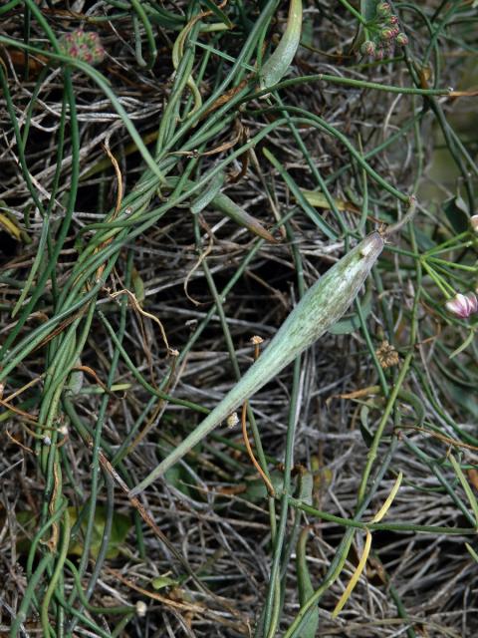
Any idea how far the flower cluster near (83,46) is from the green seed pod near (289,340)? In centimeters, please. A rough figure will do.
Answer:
9
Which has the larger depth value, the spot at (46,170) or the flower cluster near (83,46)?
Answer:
spot at (46,170)
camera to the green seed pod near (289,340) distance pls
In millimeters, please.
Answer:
316
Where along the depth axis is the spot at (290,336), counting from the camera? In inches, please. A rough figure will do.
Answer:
12
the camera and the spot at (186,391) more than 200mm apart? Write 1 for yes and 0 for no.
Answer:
1
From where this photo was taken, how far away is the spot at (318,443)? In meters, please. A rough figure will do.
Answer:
0.40
